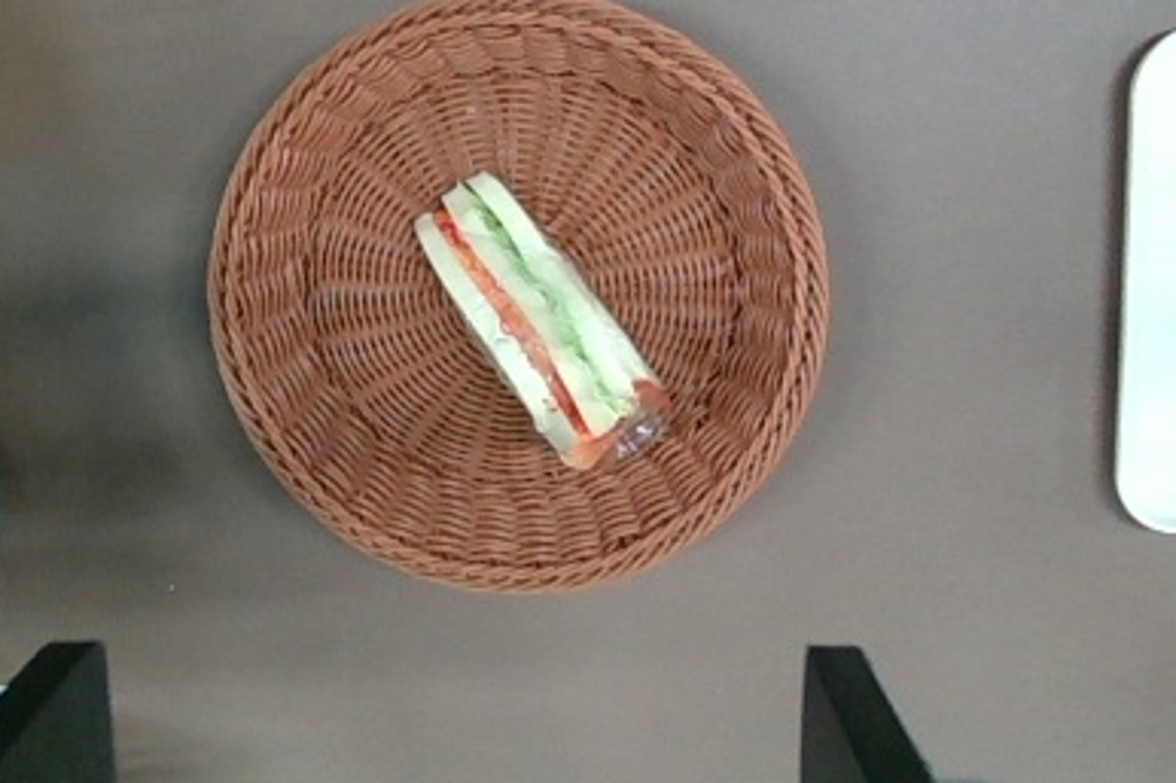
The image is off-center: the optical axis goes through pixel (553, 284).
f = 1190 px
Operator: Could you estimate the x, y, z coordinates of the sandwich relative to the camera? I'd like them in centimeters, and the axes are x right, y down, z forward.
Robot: 0.4, 2.9, 51.1
